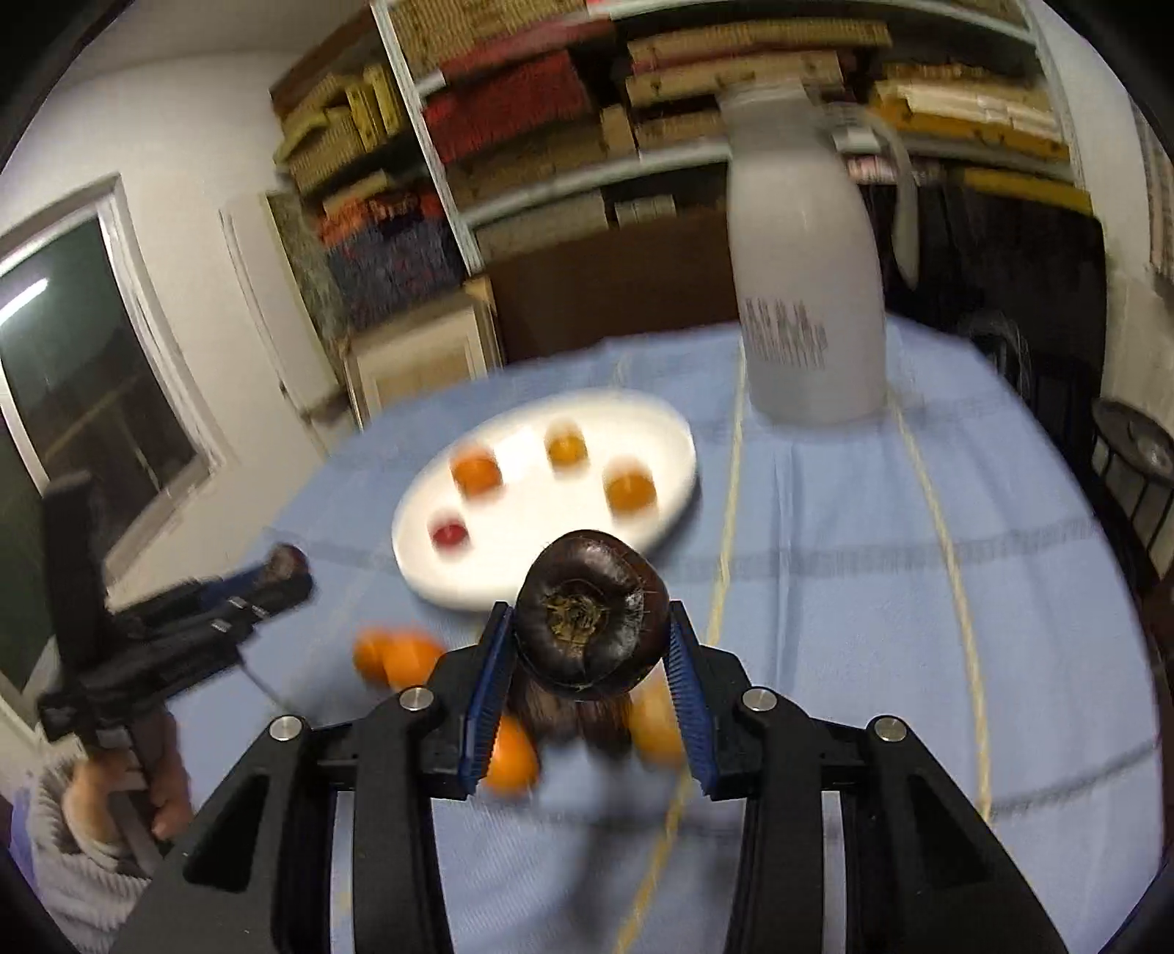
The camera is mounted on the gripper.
- If the dark wrinkled fruit at x=593, y=604 were put where the small orange fruit at x=564, y=439 is and the small orange fruit at x=564, y=439 where the dark wrinkled fruit at x=593, y=604 is, would the small orange fruit at x=564, y=439 be moving away from the camera?
- No.
- To crop the small orange fruit at x=564, y=439 out of the photo while keeping the dark wrinkled fruit at x=593, y=604, which edge should you trim from: top or bottom?
- Top.
- A laser rangefinder at the camera fires one pulse that strikes both the small orange fruit at x=564, y=439 and the dark wrinkled fruit at x=593, y=604. Does the reflection off the small orange fruit at x=564, y=439 come back later?
- Yes.
